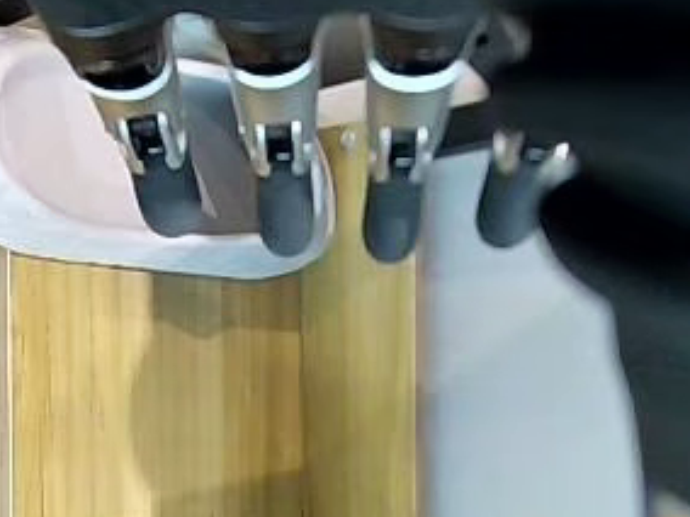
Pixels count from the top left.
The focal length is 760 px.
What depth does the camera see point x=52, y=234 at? 30 centimetres
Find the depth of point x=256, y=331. 43 centimetres
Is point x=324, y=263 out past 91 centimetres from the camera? no
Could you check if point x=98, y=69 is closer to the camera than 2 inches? no
